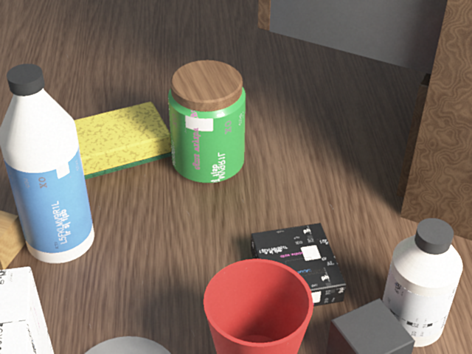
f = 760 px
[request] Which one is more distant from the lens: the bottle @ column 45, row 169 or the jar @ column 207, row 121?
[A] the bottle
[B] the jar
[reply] B
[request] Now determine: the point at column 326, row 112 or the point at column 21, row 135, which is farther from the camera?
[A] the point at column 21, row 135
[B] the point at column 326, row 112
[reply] B
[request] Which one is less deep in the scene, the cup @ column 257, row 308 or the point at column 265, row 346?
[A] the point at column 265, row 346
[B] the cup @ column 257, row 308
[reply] A
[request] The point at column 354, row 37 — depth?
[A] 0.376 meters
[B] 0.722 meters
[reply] B
